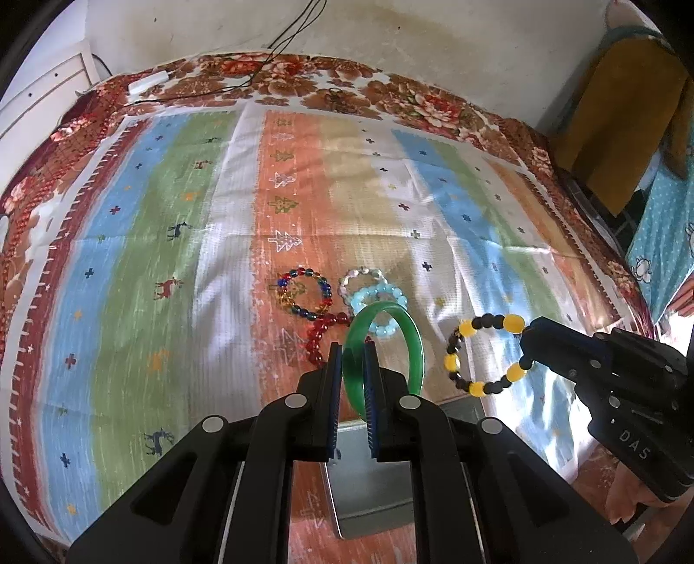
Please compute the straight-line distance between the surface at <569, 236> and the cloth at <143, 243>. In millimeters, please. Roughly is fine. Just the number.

1035

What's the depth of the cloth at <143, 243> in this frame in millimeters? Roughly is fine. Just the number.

259

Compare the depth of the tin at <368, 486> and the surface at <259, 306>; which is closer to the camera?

tin at <368, 486>

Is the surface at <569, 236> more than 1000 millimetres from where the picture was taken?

no

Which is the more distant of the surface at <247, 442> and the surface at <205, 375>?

surface at <205, 375>

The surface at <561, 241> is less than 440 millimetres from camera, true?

no

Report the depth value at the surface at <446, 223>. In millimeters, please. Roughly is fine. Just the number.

428

